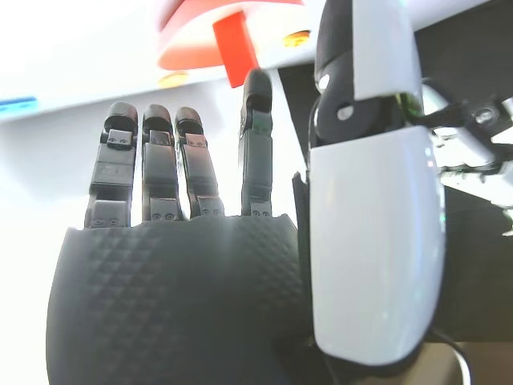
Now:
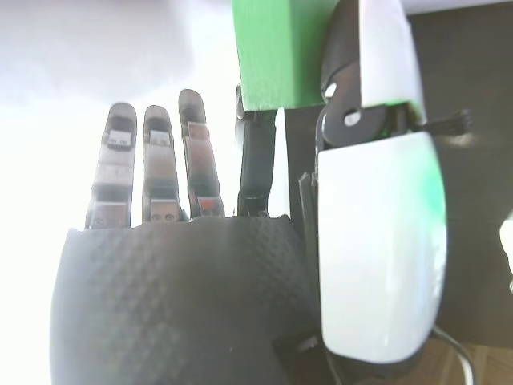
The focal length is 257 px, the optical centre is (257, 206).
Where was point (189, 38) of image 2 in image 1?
[217, 105]
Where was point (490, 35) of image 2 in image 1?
[470, 38]
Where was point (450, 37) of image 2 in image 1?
[435, 49]
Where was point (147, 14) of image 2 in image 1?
[187, 95]
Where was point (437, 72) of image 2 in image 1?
[433, 80]
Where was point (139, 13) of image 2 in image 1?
[181, 96]
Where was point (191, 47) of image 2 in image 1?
[219, 111]
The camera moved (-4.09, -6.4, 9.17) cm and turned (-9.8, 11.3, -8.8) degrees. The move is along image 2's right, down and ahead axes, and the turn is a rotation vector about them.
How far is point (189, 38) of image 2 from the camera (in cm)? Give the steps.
In image 1: (217, 105)
Lens distortion: too large to triangulate
Depth ≈ 39.7 cm
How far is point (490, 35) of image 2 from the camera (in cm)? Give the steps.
In image 1: (470, 38)
Lens distortion: too large to triangulate
Depth ≈ 52.3 cm
